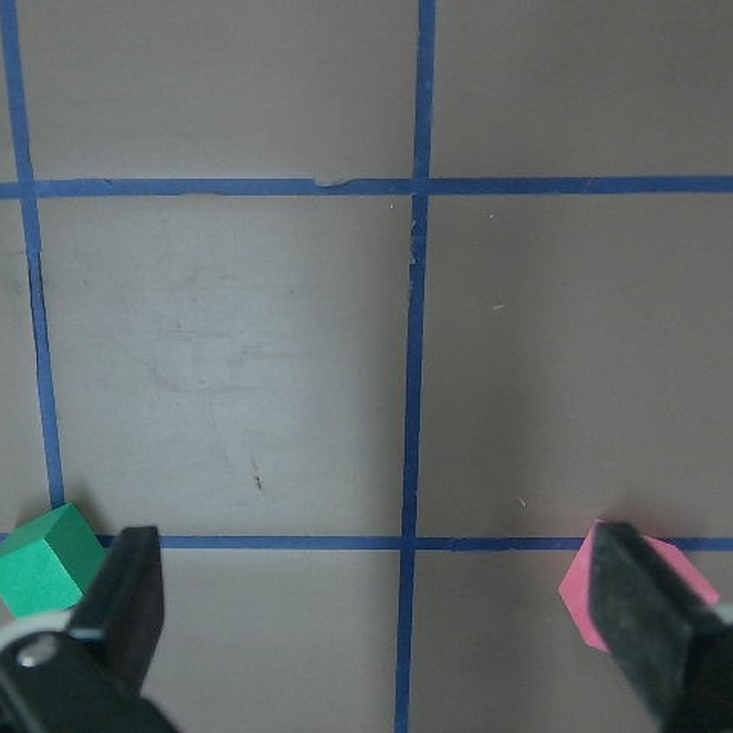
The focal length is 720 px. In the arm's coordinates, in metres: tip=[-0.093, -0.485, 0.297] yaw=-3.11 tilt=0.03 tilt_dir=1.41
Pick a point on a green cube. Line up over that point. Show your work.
Green cube: pixel (45, 565)
Going straight down, the gripper lands at: (355, 314)
Offset right in the picture ≈ -0.193 m
Offset up in the picture ≈ -0.144 m
Picture right, in the arm's axes = (cos(yaw), sin(yaw)) = (cos(-3.11), sin(-3.11)) = (-1.000, -0.032)
Picture up, in the arm's axes = (-sin(yaw), cos(yaw)) = (0.032, -1.000)
Move = offset right × picture right + offset up × picture up = -0.193 × (-1.000, -0.032) + (-0.144) × (0.032, -1.000) = (0.188, 0.150) m
Goal = tip + move = (-0.093, -0.485) + (0.188, 0.150) = (0.095, -0.335) m
Distance to move = √(0.188² + 0.150²) = 0.241 m
Already lined up (within 0.02 m)? 0.241 ≥ 0.02, so no
